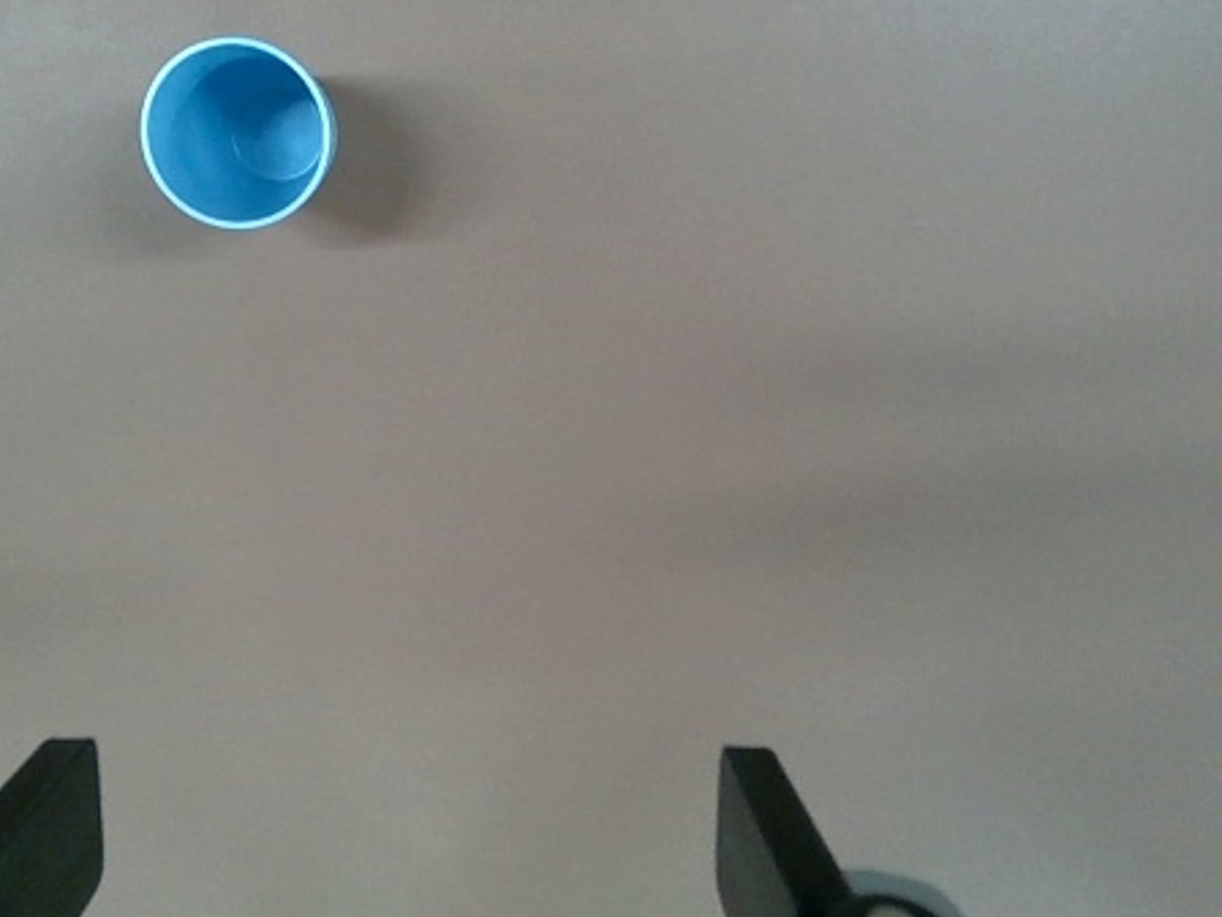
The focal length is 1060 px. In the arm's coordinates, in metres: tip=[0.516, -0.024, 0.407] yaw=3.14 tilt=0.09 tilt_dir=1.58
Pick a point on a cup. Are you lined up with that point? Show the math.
Cup: pixel (238, 123)
Going straight down, the gripper lands at: (459, 336)
Offset right in the picture ≈ -0.109 m
Offset up in the picture ≈ 0.113 m
Picture right, in the arm's axes = (cos(yaw), sin(yaw)) = (cos(3.14), sin(3.14)) = (-1.000, 0.002)
Picture up, in the arm's axes = (-sin(yaw), cos(yaw)) = (-0.002, -1.000)
Move = offset right · picture right + offset up · picture up = -0.109 · (-1.000, 0.002) + 0.113 · (-0.002, -1.000) = (0.109, -0.113) m
Target = tip + move = (0.516, -0.024) + (0.109, -0.113) = (0.625, -0.137) m
Distance to move = √(0.109² + (-0.113)²) = 0.157 m
Lined up (within 0.02 m)? 0.157 ≥ 0.02, so no
